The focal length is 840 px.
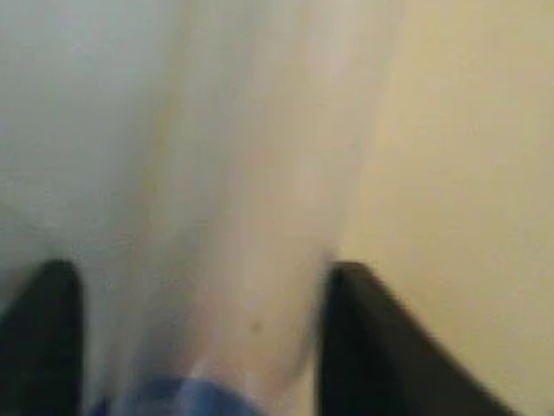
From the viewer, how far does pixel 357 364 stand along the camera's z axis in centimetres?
10.0

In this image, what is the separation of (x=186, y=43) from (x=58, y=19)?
0.018m

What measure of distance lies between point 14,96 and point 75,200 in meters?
0.018

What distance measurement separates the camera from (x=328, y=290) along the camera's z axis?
0.384 ft

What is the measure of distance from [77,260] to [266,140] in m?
0.031

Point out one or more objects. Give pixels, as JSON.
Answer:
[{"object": "clear tube", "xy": [259, 120]}]

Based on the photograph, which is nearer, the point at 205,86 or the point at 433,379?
the point at 433,379

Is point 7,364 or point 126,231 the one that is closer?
point 7,364

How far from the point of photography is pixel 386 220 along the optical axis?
133 millimetres

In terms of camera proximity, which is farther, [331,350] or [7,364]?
[331,350]

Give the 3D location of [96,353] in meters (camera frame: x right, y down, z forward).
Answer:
(-0.026, 0.021, 0.125)

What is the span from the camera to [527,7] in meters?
0.130

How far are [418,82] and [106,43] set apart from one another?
1.90 inches

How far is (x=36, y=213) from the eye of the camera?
0.361 ft

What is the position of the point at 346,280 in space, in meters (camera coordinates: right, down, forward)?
(0.009, 0.009, 0.113)

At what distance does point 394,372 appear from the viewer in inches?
3.59

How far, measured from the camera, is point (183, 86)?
4.41 inches

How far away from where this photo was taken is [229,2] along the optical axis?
10.9cm
